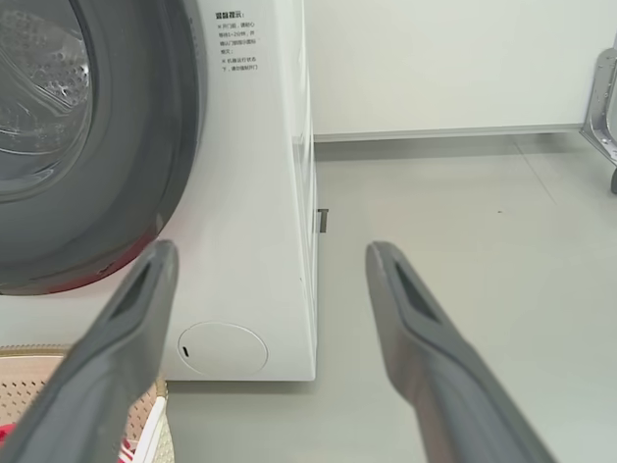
> Taking 20 centimetres as the threshold, is the washing machine near x=272, y=203 beyond it from the camera? Yes or no?
yes
> Taking 20 centimetres as the threshold, is pixel x=64, y=224 beyond it from the camera? Yes or no?
yes
> Taking 33 centimetres as the threshold, is pixel x=369, y=386 beyond it from the camera? Yes or no?
yes
> Taking 80 centimetres as the threshold, is pixel x=249, y=443 beyond it from the camera? Yes or no?
no
> Taking 60 centimetres as the threshold, is pixel x=507, y=70 beyond it from the camera? Yes or no?
yes
> Taking 90 centimetres as the threshold, is pixel x=170, y=171 beyond it from the camera? Yes or no?
no
